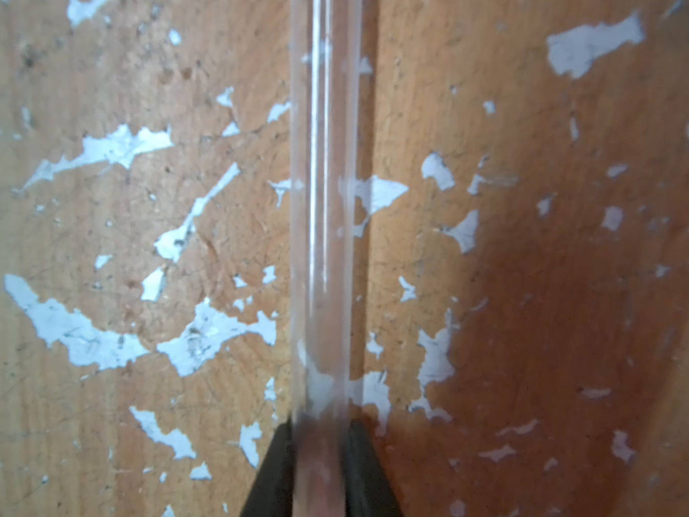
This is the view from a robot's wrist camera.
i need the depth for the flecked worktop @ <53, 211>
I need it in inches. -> The distance between the lens and the flecked worktop @ <53, 211> is 3.1 inches.
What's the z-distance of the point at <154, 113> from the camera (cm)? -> The point at <154, 113> sits 7.4 centimetres from the camera.
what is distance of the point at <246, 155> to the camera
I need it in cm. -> The estimated depth of the point at <246, 155> from the camera is 7.8 centimetres.
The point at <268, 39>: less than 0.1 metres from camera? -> yes
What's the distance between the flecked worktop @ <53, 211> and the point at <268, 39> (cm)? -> The estimated distance from the point at <268, 39> to the flecked worktop @ <53, 211> is 6.5 centimetres.
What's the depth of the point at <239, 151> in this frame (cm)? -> The depth of the point at <239, 151> is 7.8 centimetres.
